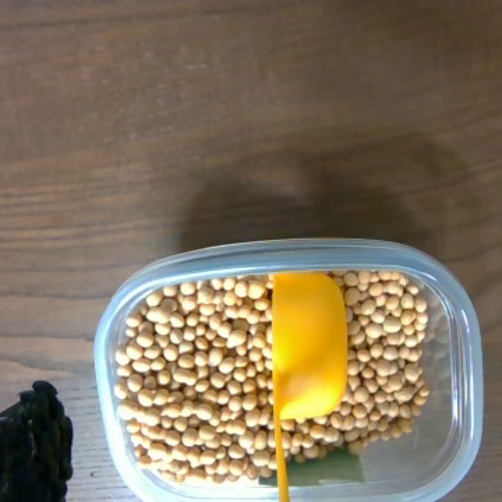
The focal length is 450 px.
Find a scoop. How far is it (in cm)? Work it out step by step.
Pixel: (310, 349)
Endpoints: (274, 386), (345, 386)
Size in pixels = 345 - 274 = 71 px
True size ≈ 3.1 cm
Distance from the camera = focal length × true size / size in pixels = 450 × 3.1 / 71 = 19.6 cm
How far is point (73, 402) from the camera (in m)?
0.275
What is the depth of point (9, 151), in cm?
25.2
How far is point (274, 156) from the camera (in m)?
0.247
